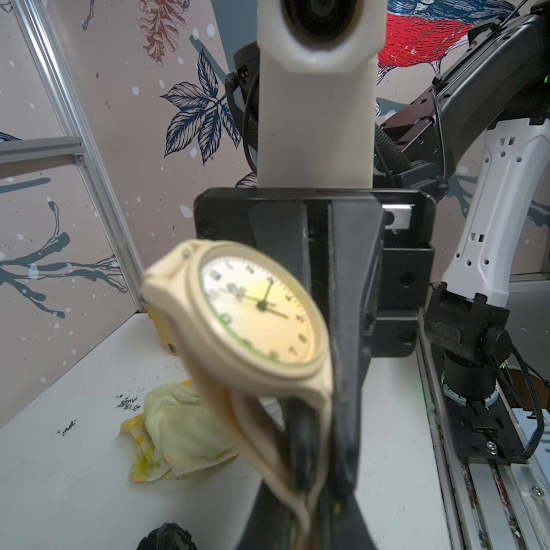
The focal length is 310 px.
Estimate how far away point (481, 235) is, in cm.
35.8
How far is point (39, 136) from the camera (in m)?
0.670
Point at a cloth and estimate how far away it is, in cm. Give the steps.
Position in the image: (180, 438)
Edge pixels: (156, 388), (187, 473)
Apparent span = sqrt((187 - 156)^2 + (473 - 388)^2) = 90 px
Physical span: about 11.0 cm
Distance = focal length * physical span / apparent span = 310 * 11.0 / 90 = 37.9 cm
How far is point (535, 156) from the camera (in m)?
0.326
